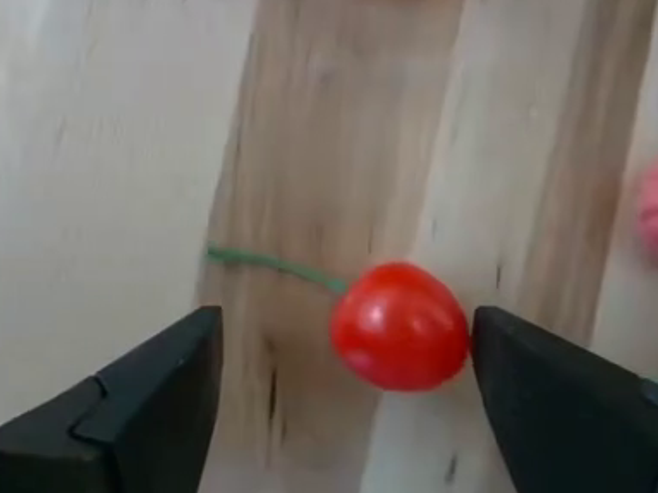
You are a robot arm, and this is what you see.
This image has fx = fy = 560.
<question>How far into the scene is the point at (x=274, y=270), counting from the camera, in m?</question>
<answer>~0.116 m</answer>
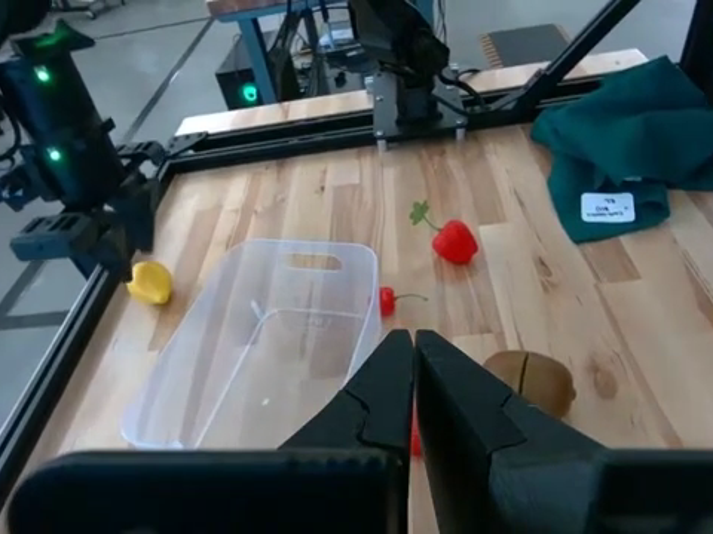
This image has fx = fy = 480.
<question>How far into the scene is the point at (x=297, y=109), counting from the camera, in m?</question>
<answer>~0.791 m</answer>
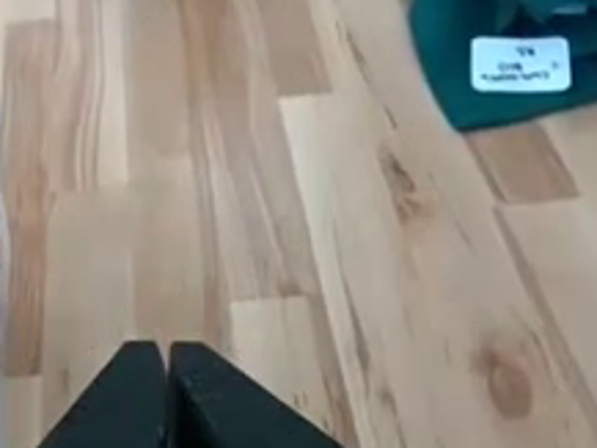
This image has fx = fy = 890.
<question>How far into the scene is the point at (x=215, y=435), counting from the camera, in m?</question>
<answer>~0.081 m</answer>
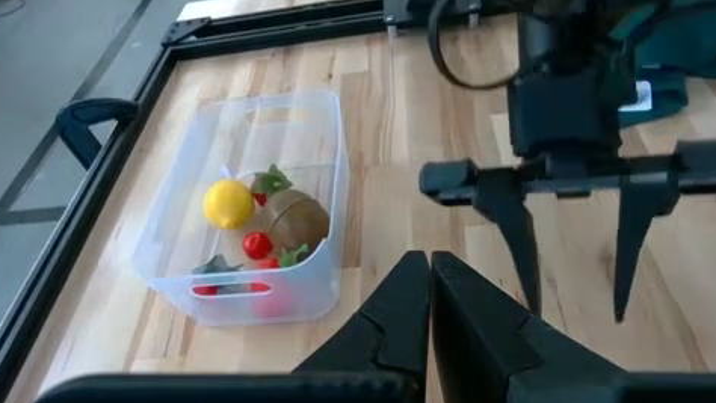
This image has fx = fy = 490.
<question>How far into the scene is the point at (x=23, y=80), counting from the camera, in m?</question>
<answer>~2.736 m</answer>
